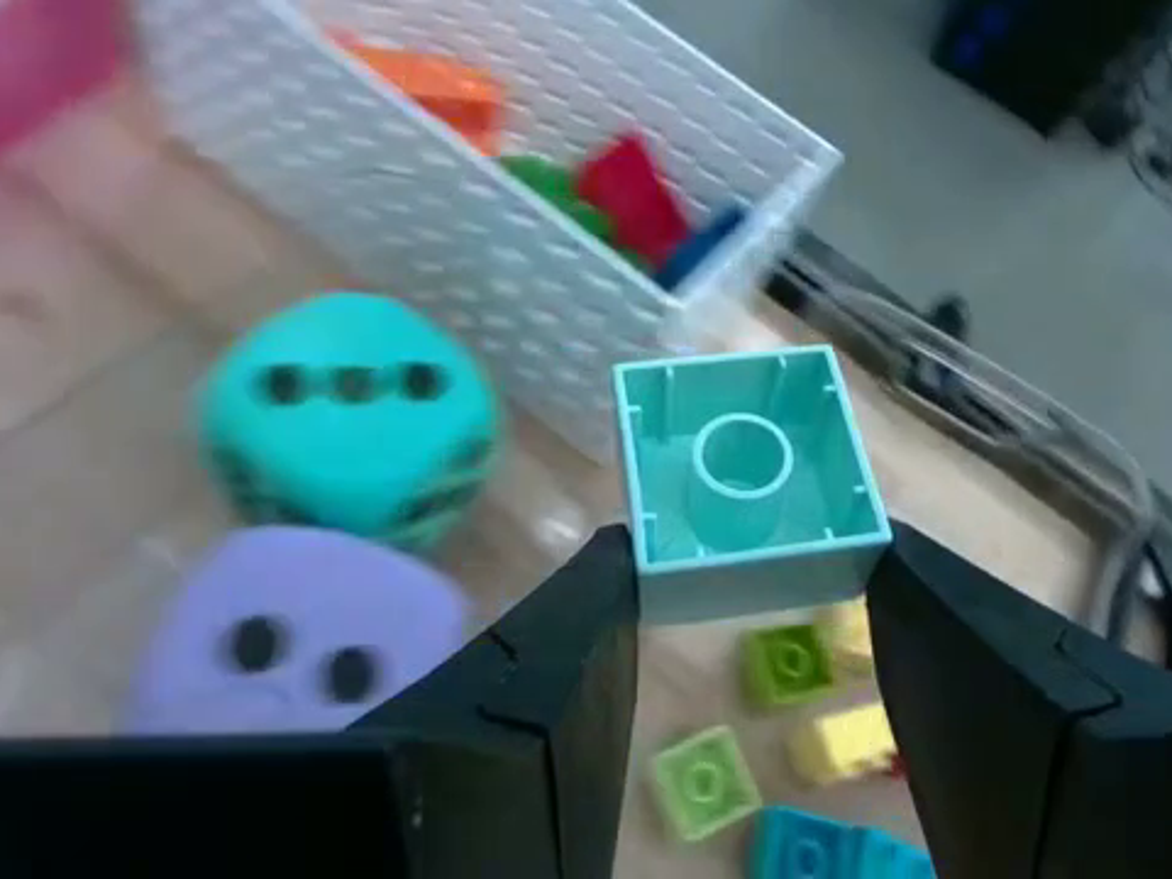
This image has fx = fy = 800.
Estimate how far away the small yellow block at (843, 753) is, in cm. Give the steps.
True size ≈ 2.5 cm
Endpoints: (833, 713), (849, 776)
Apparent size = sqrt((849 - 833)^2 + (776 - 713)^2) = 65 px
Distance from the camera = focal length * true size / apparent size = 800 * 2.5 / 65 = 30.8 cm
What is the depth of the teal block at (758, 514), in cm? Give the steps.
True size ≈ 3.4 cm
Endpoints: (737, 356), (771, 608)
Apparent size = sqrt((771 - 737)^2 + (608 - 356)^2) = 254 px
Distance from the camera = focal length * true size / apparent size = 800 * 3.4 / 254 = 10.7 cm
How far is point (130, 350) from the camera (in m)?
0.343
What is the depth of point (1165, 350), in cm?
206.6
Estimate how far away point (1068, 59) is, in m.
2.248
